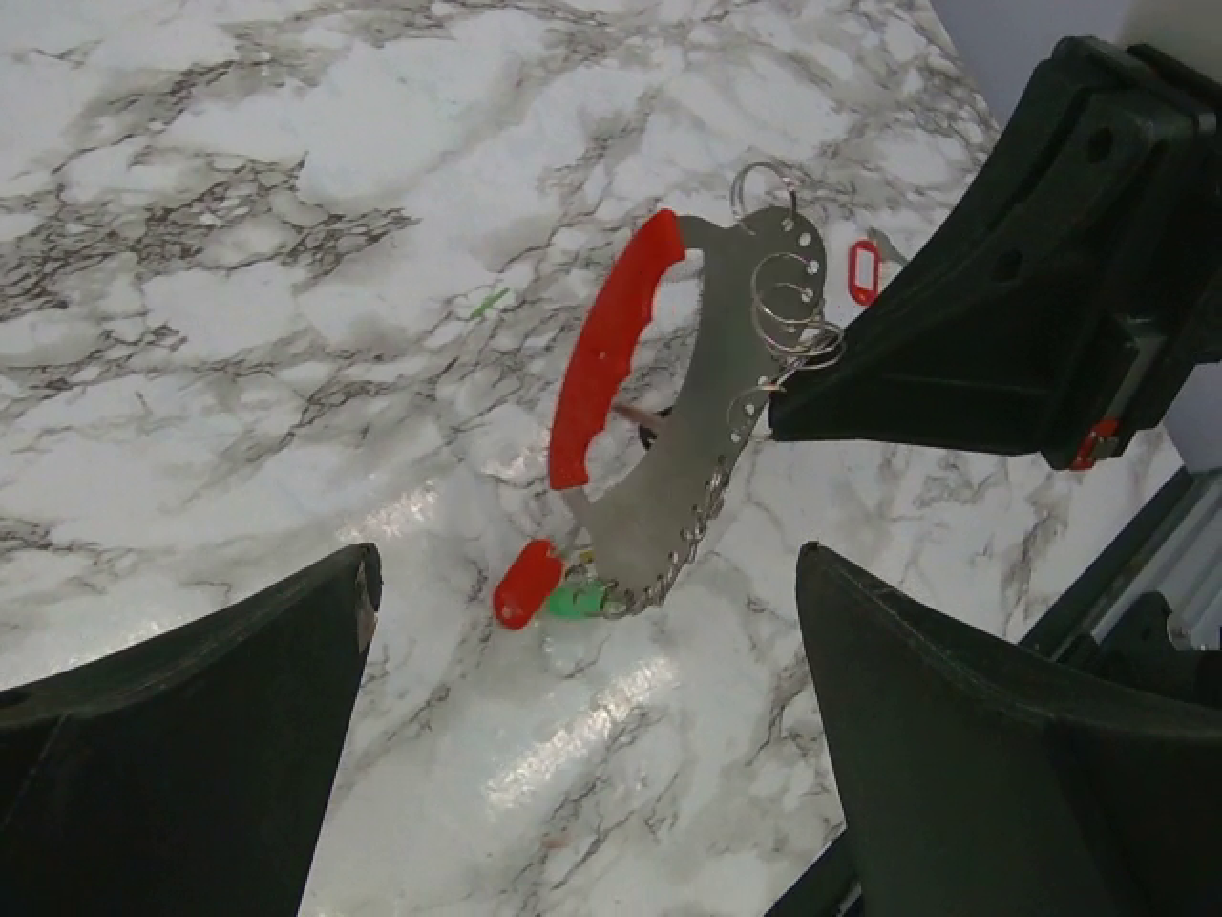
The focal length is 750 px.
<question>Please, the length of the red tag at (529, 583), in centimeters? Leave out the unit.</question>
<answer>4.0</answer>
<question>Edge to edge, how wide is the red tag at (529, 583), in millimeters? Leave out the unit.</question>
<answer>20</answer>
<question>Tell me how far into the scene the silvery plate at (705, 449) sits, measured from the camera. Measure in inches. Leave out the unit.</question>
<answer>9.7</answer>
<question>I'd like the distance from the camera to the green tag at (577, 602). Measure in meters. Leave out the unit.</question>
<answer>0.319</answer>
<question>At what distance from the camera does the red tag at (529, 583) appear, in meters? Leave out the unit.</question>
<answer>0.328</answer>
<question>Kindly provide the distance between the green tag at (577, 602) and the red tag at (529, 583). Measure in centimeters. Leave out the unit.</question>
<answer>2.4</answer>
